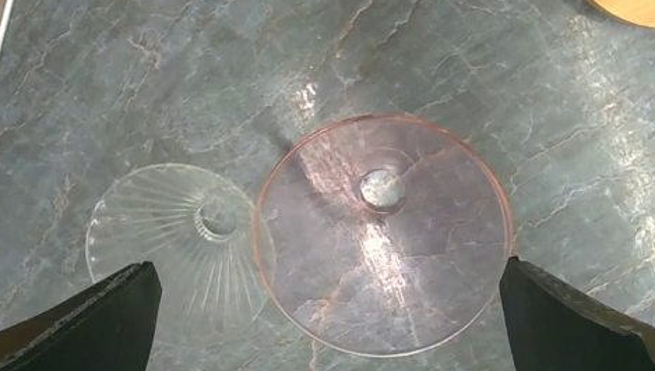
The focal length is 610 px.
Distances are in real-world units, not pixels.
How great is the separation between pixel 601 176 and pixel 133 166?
0.919ft

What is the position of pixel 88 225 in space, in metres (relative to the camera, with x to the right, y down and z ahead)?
(-0.152, 0.026, 0.386)

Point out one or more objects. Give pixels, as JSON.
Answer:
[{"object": "pink glass cone", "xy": [435, 265]}, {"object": "clear ribbed glass cone", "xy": [155, 226]}]

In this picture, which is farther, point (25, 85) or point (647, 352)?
point (25, 85)

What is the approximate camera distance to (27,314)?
40.7 cm

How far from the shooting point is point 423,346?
1.256ft

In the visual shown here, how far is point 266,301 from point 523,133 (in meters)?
0.19

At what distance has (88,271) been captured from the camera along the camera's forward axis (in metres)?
0.39

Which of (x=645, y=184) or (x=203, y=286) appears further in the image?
(x=203, y=286)

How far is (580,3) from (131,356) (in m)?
0.30

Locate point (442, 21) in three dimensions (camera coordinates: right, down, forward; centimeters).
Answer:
(6.4, -9.1, 33.5)

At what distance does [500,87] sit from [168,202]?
211 mm

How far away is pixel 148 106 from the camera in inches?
14.29

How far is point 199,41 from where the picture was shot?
0.35 m

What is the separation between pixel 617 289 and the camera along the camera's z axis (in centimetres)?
36.5

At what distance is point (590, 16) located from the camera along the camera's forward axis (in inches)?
12.88

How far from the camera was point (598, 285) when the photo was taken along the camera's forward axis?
14.37 inches

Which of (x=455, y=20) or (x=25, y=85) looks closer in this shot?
(x=455, y=20)
